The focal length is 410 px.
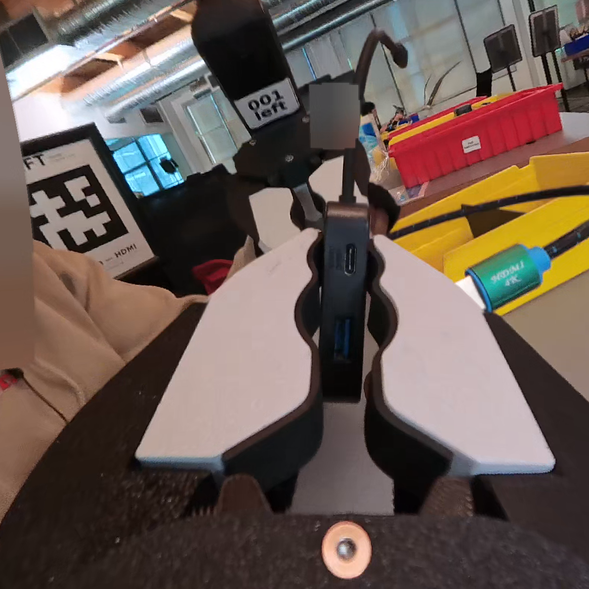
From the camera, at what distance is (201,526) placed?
5.6 cm

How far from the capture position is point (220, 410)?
0.07 meters

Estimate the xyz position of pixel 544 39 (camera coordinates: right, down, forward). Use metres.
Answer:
(2.002, -2.039, 2.845)

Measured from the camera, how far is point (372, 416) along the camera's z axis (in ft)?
0.25

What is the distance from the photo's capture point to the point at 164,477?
0.217ft

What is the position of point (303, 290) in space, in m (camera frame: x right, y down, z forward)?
(0.003, -0.002, 0.101)

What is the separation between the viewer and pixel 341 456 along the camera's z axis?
0.37 m

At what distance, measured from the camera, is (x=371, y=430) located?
7.8 centimetres

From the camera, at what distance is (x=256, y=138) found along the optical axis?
28.6 cm

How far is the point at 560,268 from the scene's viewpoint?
0.42m

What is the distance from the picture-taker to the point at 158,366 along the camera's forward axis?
0.08 metres
